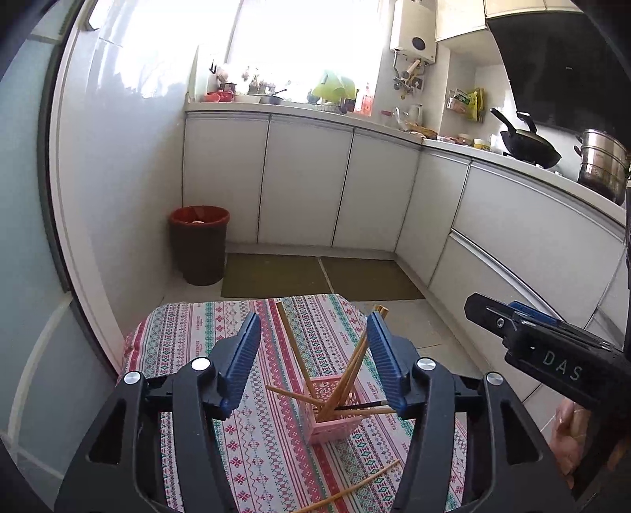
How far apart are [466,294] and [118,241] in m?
1.22

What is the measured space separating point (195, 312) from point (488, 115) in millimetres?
1881

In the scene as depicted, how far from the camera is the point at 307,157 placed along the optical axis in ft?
3.52

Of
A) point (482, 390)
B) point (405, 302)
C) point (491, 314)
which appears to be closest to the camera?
point (482, 390)

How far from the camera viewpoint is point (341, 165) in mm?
1122

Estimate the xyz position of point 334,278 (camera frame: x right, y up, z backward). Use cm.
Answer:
(9.4, -10.5, -121.8)

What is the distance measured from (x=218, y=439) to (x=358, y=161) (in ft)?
3.91

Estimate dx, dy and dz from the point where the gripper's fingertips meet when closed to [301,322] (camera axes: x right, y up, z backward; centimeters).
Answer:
(-3.2, -11.0, -40.0)

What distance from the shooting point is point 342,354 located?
475mm

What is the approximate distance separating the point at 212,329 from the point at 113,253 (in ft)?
1.17

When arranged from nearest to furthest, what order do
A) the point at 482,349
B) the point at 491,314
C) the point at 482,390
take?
1. the point at 482,390
2. the point at 491,314
3. the point at 482,349

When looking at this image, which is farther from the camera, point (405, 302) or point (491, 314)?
point (405, 302)

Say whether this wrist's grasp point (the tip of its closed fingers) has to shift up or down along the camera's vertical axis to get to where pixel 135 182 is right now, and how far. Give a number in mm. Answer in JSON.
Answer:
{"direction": "up", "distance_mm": 263}

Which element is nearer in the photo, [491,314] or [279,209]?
[491,314]

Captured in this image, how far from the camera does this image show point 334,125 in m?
1.02

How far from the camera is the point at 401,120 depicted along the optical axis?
4.398 ft

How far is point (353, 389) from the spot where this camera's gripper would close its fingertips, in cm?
23.4

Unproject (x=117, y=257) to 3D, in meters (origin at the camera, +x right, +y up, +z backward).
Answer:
(-0.540, 0.001, -0.500)

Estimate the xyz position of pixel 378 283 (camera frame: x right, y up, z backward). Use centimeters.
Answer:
(33.0, -13.2, -124.8)

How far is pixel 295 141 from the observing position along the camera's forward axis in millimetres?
1025

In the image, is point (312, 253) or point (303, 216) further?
point (312, 253)

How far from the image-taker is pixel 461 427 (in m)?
0.32

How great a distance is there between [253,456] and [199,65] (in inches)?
53.65

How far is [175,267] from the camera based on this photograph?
1019mm

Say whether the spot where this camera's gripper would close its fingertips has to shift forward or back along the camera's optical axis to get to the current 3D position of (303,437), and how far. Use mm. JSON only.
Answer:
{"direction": "forward", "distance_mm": 172}

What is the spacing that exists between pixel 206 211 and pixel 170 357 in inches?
31.65

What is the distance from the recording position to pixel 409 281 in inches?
50.98
